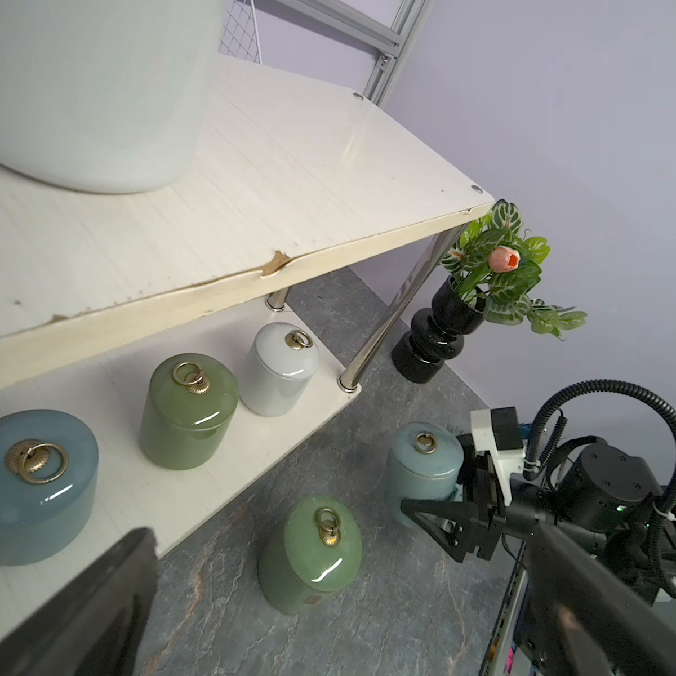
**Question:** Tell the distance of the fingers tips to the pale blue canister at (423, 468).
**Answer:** 31.8 centimetres.

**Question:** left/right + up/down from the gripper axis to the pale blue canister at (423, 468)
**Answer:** Right 9.2 centimetres, down 20.3 centimetres.

